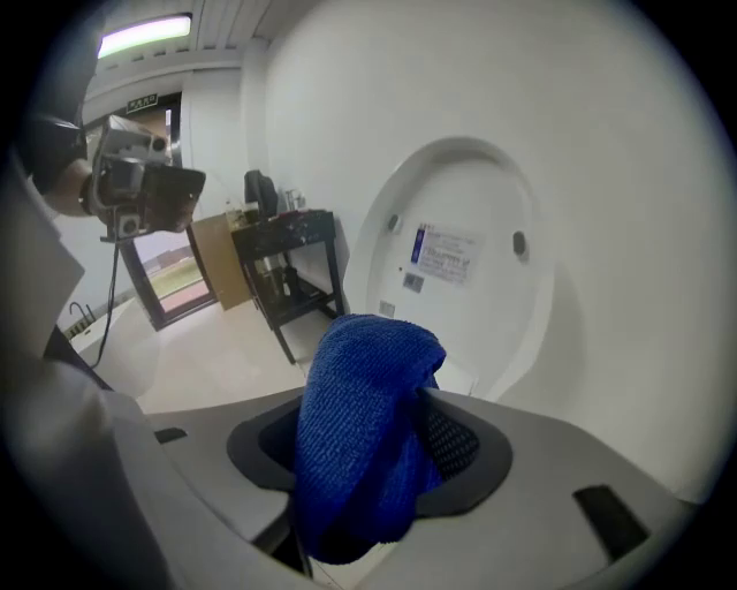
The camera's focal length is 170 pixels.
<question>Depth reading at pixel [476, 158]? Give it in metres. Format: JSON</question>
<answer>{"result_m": 0.273}</answer>
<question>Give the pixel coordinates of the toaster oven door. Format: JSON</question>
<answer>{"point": null}</answer>
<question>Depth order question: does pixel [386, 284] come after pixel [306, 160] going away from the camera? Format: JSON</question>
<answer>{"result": false}</answer>
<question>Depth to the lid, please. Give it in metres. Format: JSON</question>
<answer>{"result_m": 0.368}</answer>
